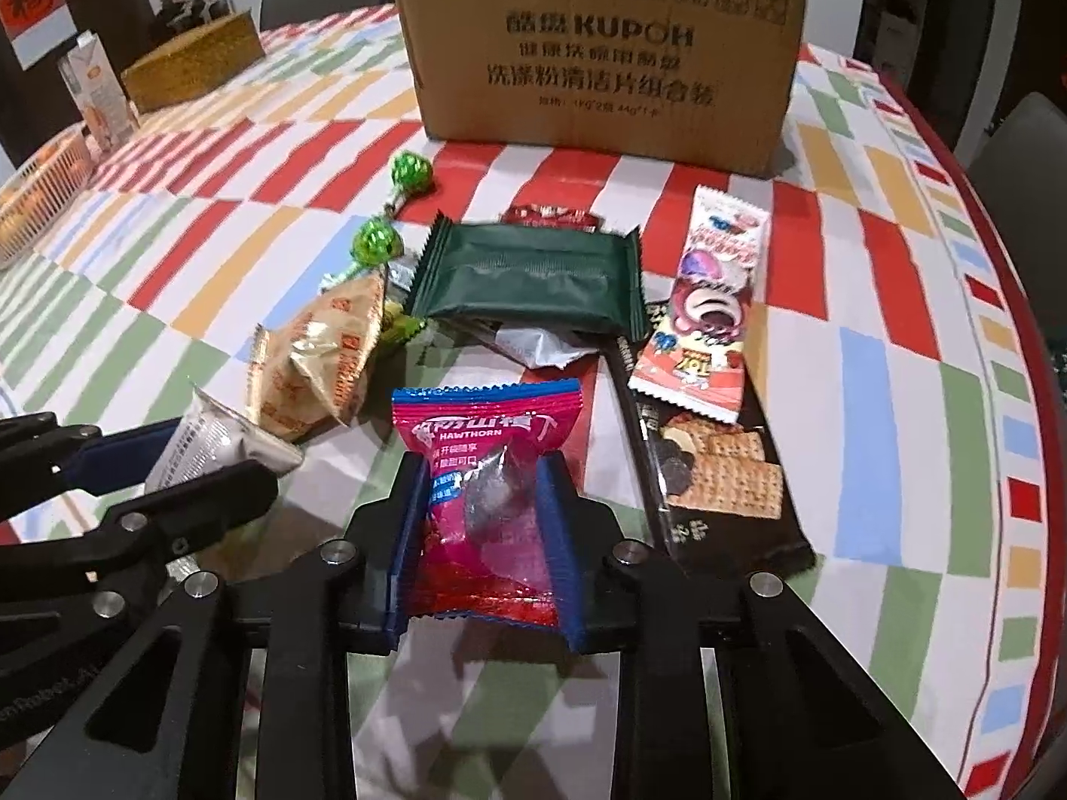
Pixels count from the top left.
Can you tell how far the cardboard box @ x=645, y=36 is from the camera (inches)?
The camera is 7.8 in from the cardboard box @ x=645, y=36.
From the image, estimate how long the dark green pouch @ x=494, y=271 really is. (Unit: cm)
I make the dark green pouch @ x=494, y=271 about 9.0 cm.
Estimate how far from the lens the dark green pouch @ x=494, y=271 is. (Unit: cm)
It's about 18.1 cm away.
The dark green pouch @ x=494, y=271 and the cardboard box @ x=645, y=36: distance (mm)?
Just about 159 mm.
